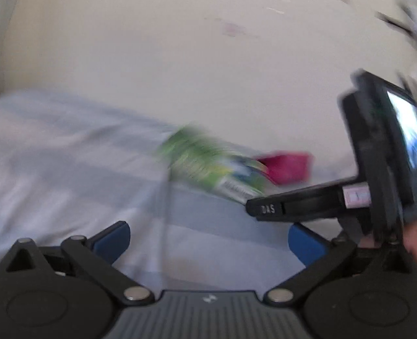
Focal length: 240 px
the wall at (182, 39) z distance from camera: 40.9 centimetres
nearest to cam (the striped bedsheet at (52, 165)|the spot at (244, 94)): the striped bedsheet at (52, 165)
measured depth of the spot at (283, 234): 25.8 centimetres
